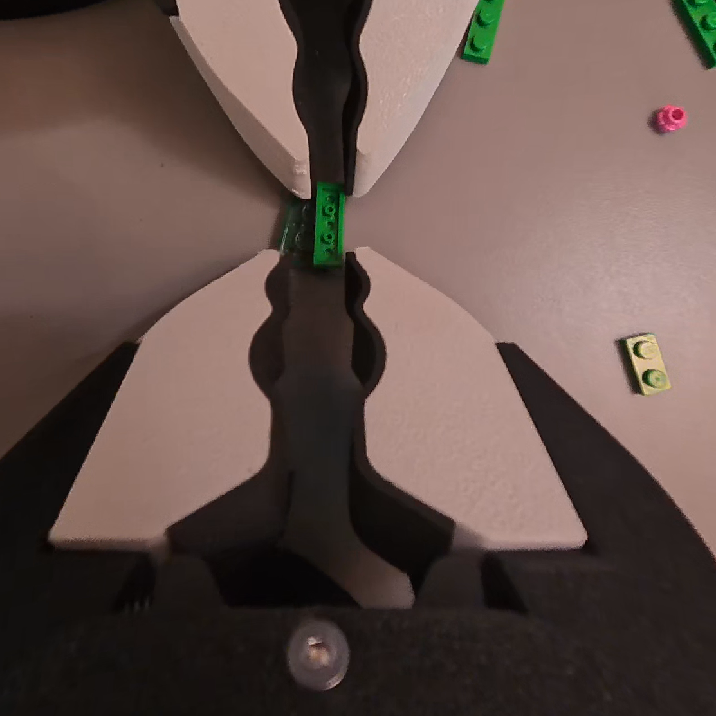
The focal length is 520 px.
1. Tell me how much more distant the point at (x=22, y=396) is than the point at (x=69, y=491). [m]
about 0.079m
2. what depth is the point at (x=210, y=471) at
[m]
about 0.073m
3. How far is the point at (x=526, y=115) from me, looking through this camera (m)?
about 0.150m
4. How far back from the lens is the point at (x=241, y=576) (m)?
about 0.146m
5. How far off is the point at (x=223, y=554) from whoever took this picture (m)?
about 0.074m
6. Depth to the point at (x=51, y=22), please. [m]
about 0.141m
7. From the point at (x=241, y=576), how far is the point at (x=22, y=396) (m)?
about 0.082m
